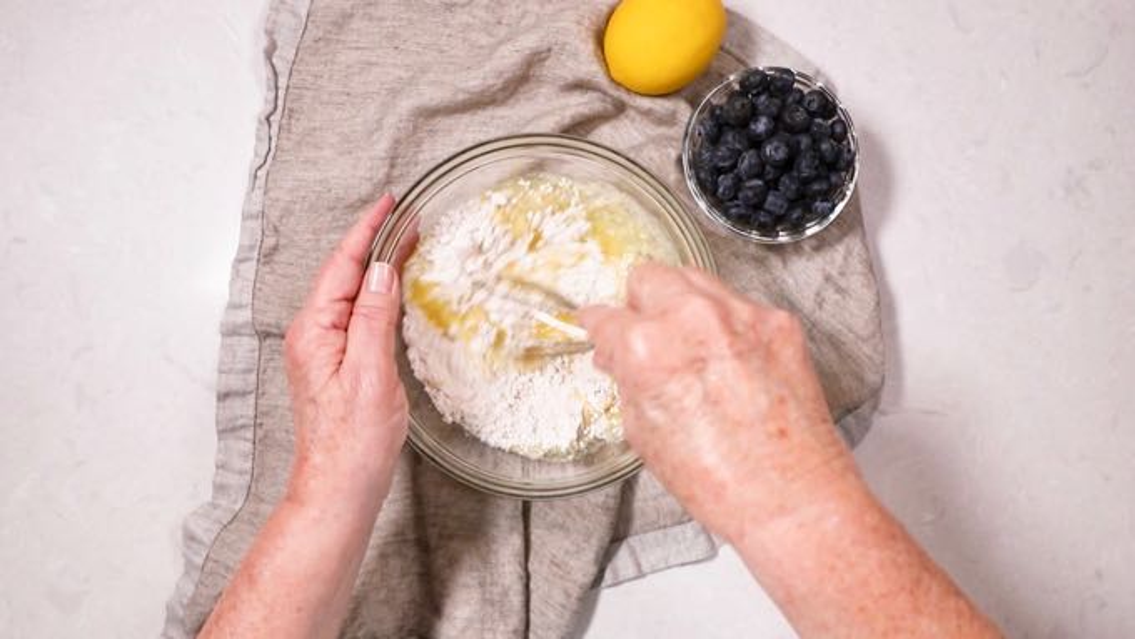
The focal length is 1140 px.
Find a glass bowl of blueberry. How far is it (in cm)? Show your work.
Pixel: (771, 155)
Edges: (713, 90), (830, 222)
Apparent size = √((830 − 713)² + (222 − 90)²) = 176 px
Real size ≈ 11.2 cm
Distance from the camera = focal length × real size / apparent size = 1140 × 11.2 / 176 = 72.5 cm
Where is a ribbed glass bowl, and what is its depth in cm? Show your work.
Pixel: (468, 186)
Edges: (498, 493), (541, 135)
Apparent size = √((541 − 498)² + (493 − 135)²) = 361 px
Real size ≈ 22.1 cm
Distance from the camera = focal length × real size / apparent size = 1140 × 22.1 / 361 = 69.8 cm
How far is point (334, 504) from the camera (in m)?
0.656
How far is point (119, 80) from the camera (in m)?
0.787
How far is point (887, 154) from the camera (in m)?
0.809
